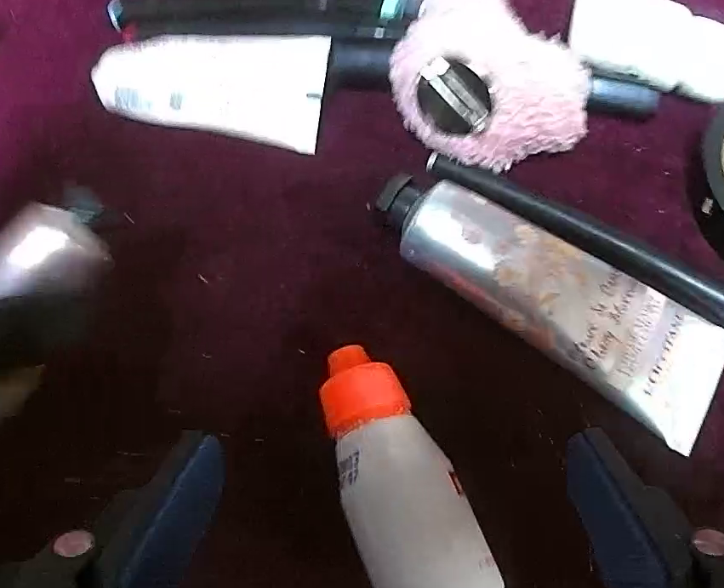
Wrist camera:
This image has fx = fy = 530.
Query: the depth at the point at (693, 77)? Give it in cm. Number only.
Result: 14.3
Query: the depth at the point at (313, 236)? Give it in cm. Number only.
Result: 16.6
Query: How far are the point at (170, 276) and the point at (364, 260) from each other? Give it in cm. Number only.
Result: 6.7
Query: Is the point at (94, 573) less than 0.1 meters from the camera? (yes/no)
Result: yes
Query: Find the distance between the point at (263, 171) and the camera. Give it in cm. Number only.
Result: 17.9
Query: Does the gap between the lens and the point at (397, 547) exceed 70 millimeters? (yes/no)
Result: yes
